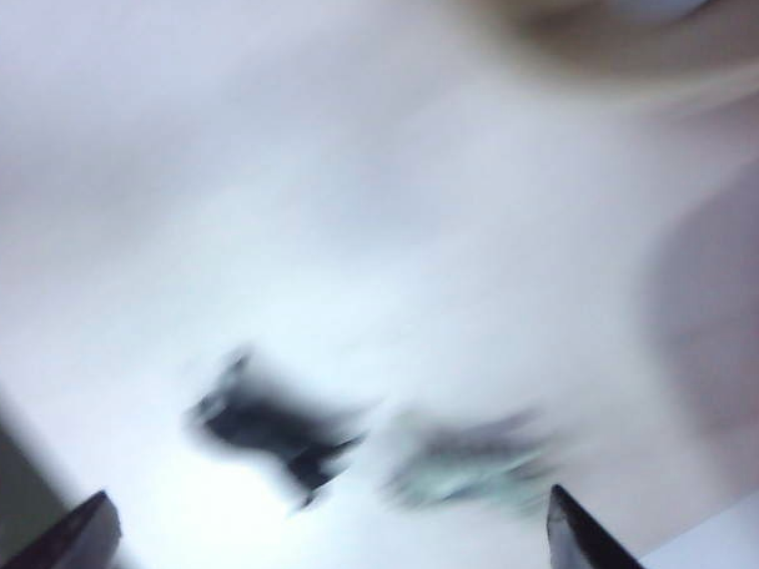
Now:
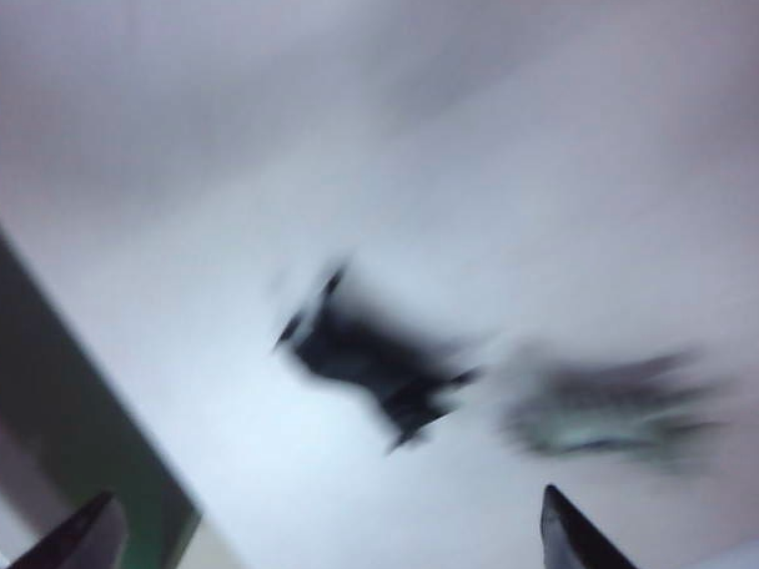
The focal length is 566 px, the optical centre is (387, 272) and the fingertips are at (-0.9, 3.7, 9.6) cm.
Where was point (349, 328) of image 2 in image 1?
[255, 402]
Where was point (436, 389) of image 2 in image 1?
[328, 455]
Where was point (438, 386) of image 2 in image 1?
[330, 451]
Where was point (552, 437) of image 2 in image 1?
[425, 490]
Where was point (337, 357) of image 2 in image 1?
[245, 428]
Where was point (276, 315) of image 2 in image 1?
[189, 396]
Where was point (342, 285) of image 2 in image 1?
[249, 365]
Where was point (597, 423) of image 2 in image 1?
[462, 475]
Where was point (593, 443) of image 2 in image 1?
[459, 494]
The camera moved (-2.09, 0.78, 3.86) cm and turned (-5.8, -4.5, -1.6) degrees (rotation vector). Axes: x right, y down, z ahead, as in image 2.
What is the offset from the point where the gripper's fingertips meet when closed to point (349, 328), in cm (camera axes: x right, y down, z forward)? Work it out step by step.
Match in image 1: (255, 402)
Lens distortion: small
With the camera's turn undone = (255, 402) rotated by (5.8, 4.5, 1.6) degrees = (300, 338)
Disparity in x = 300 - 349 = -49 px
Pixels from centre = 300 - 387 = -87 px
Depth = (focal length · move right - pixels from centre · move ahead) / disparity = (566 · (-2.09) - (-87) · 3.86) / (-49) = (-1182.94 - (-335.82)) / (-49) = -847.12 / (-49) = 17.3 cm
Right of the camera = (x - centre x) · depth / focal length = (349 - 387) · 17.3 / 566 = -1.2 cm
Down from the camera = (y - centre y) · depth / focal length = (328 - 272) · 17.3 / 566 = 1.7 cm
From the fingertips = (right, down, depth) - fingertips = (-1.2, 1.7, 17.3) - (-0.9, 3.7, 9.6) = (-0.3, -2.0, 7.7) cm
Between the fingers? no
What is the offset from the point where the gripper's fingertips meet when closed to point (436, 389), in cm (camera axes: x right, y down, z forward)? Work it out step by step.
Match in image 1: (328, 455)
Lens distortion: small
With the camera's turn undone = (328, 455) rotated by (5.8, 4.5, 1.6) degrees = (370, 392)
Disparity in x = 370 - 436 = -66 px
Pixels from centre = 370 - 387 = -17 px
Depth = (focal length · move right - pixels from centre · move ahead) / disparity = (566 · (-2.09) - (-17) · 3.86) / (-66) = (-1182.94 - (-65.62)) / (-66) = -1117.32 / (-66) = 16.9 cm
Right of the camera = (x - centre x) · depth / focal length = (436 - 387) · 16.9 / 566 = 1.5 cm
Down from the camera = (y - centre y) · depth / focal length = (389 - 272) · 16.9 / 566 = 3.5 cm
From the fingertips = (right, down, depth) - fingertips = (1.5, 3.5, 16.9) - (-0.9, 3.7, 9.6) = (2.4, -0.2, 7.3) cm
Between the fingers? no
